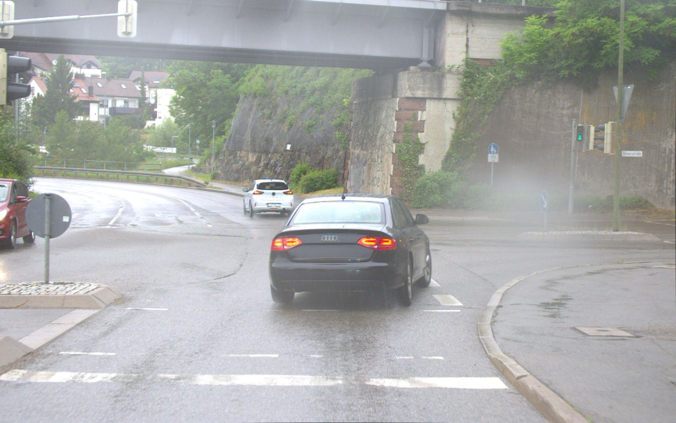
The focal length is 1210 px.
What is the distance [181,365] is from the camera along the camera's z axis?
10299 millimetres

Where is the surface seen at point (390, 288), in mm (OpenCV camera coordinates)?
(644, 943, 14178)

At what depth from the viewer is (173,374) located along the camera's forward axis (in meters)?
9.86

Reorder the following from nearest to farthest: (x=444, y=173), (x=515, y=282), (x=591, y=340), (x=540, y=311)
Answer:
1. (x=591, y=340)
2. (x=540, y=311)
3. (x=515, y=282)
4. (x=444, y=173)

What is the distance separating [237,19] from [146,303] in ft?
108

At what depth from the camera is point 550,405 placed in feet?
26.9

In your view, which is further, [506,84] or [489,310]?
[506,84]

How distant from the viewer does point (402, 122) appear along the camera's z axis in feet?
160

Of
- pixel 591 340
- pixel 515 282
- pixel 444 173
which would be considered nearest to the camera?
pixel 591 340

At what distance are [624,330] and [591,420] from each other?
5.39 meters

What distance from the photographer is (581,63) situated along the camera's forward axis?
44904mm

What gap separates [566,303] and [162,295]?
17.9ft

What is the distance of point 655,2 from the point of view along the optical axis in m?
44.4

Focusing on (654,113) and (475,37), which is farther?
(475,37)

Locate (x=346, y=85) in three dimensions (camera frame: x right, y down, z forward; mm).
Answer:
(617, -6758, 67713)

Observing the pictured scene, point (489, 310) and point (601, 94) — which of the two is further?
point (601, 94)

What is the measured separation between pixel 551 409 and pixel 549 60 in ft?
130

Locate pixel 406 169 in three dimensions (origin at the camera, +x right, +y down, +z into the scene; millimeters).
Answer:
(2822, -1494, 48098)

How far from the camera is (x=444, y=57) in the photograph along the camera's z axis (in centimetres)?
4904

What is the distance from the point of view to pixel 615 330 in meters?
12.8

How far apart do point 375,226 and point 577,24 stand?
109 feet

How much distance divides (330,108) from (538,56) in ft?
78.6

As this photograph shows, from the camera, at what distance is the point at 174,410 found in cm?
824
